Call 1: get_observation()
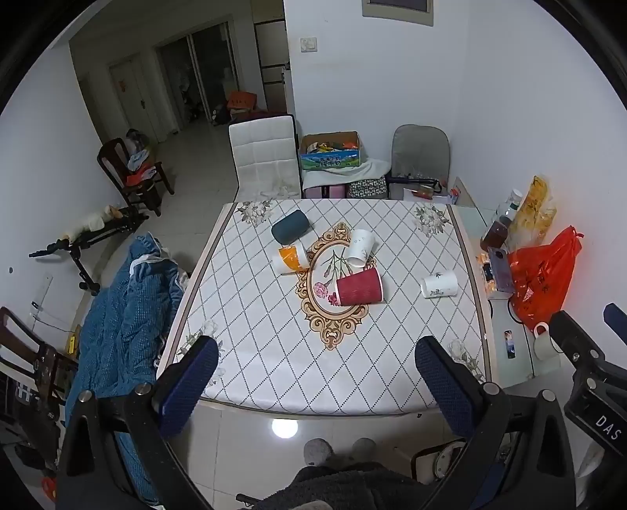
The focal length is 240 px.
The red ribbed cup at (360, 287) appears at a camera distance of 550 mm.
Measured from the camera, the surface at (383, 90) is 1057 mm away.
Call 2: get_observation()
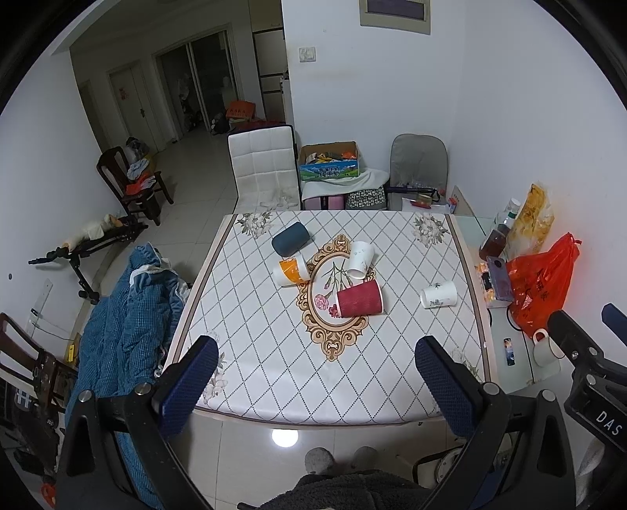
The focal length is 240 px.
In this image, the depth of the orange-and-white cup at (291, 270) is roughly 623 mm.
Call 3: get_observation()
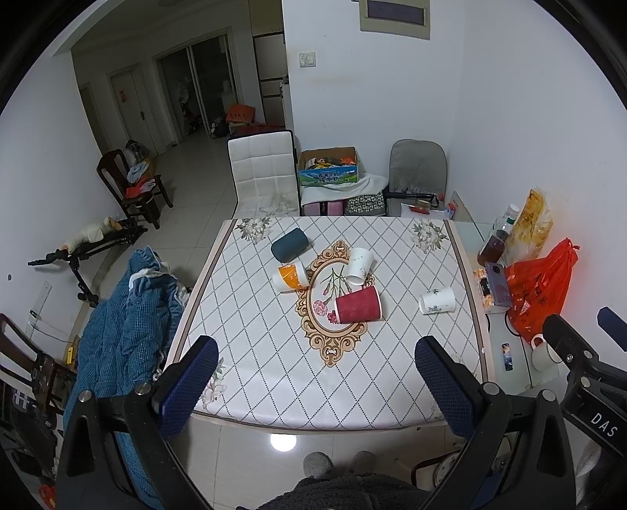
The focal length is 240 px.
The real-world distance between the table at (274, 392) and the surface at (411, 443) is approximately 919 mm.
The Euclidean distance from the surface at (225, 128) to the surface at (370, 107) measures 3269 mm.
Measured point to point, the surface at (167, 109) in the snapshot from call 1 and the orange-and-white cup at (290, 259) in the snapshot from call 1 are 4731 mm apart.
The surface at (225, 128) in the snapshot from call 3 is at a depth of 3421 mm.
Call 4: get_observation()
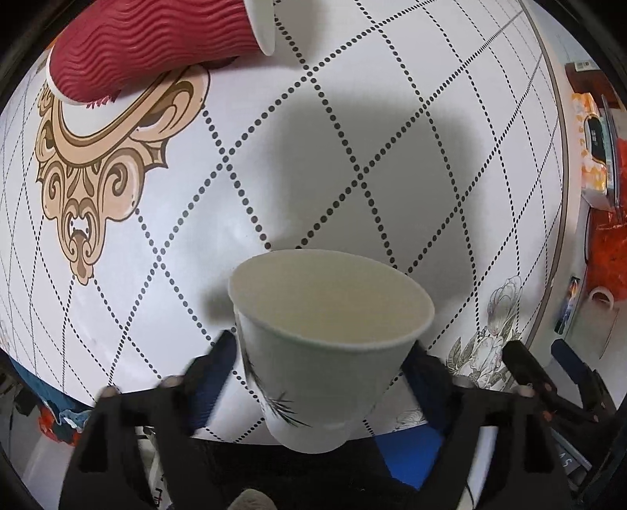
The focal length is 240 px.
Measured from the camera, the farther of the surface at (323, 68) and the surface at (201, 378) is the surface at (323, 68).
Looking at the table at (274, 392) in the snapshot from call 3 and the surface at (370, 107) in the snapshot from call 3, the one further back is the surface at (370, 107) in the snapshot from call 3.
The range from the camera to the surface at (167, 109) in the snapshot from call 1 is 3152 mm.
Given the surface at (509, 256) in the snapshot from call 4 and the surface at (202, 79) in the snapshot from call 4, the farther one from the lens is the surface at (509, 256) in the snapshot from call 4.
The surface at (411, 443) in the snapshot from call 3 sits 893 mm from the camera.
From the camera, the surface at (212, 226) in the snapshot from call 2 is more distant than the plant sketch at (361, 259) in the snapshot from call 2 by 1350 mm.
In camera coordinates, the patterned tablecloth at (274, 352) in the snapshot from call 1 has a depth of 537 mm.
